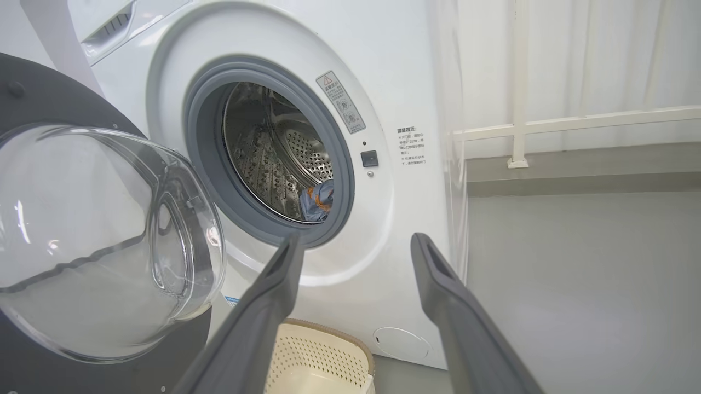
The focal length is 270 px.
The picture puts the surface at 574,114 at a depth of 1000 mm.
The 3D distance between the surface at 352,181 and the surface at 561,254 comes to 716 mm.
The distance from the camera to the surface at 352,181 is 405 mm.
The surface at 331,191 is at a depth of 562 mm.
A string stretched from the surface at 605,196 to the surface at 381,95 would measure 1072 mm.
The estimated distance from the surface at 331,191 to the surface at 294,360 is 408 mm.
